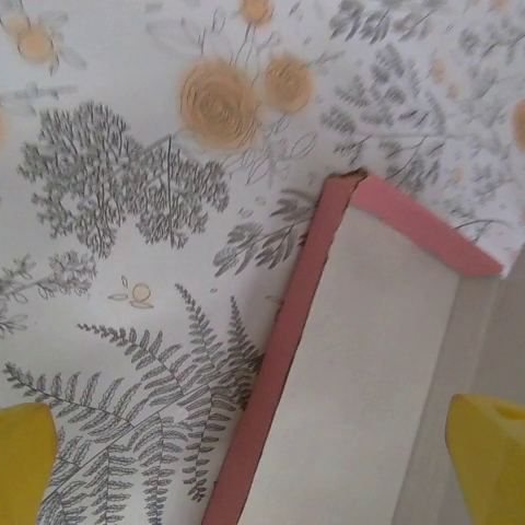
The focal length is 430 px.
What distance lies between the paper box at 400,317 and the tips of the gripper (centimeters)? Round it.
19 centimeters.
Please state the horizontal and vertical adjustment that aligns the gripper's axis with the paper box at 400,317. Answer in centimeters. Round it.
Right 9 centimeters, down 7 centimeters.
